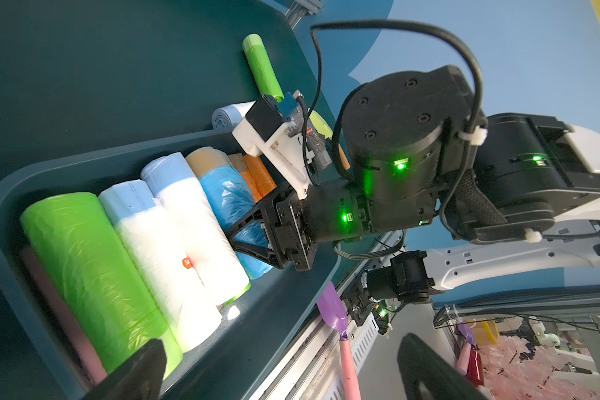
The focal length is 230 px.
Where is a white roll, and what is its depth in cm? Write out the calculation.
Position in the image: (142, 222)
Edges: (121, 183), (206, 338)
Apparent span = sqrt((206 - 121)^2 + (338 - 183)^2) = 177 px
Physical span ≈ 14.1 cm
Depth = focal length * physical span / apparent span = 230 * 14.1 / 177 = 18.3 cm
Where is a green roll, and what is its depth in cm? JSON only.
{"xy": [75, 242], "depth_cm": 15.9}
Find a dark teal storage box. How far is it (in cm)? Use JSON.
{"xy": [223, 370], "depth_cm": 25.1}
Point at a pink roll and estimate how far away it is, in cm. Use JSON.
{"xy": [89, 359], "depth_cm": 17.2}
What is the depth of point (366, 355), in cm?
45.4
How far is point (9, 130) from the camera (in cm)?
22.0
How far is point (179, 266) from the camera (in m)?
0.202
